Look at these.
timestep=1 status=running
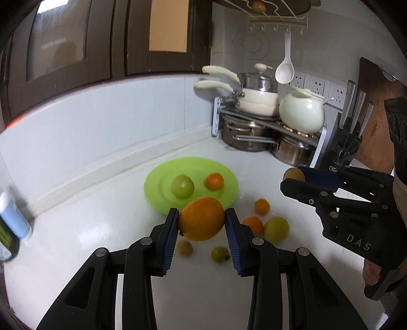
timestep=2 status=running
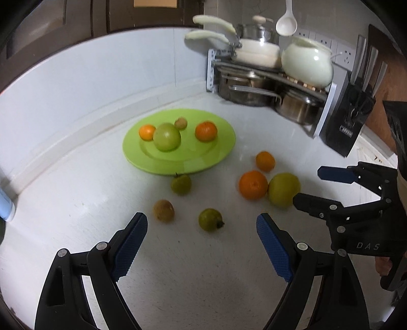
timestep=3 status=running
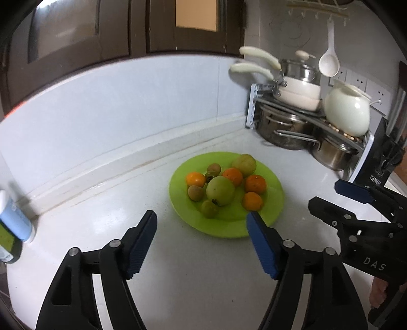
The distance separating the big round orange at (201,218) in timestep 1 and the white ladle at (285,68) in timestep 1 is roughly 56.4 cm.
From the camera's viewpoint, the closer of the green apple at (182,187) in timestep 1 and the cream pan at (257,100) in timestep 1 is the green apple.
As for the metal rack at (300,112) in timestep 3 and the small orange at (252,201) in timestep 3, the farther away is the metal rack.
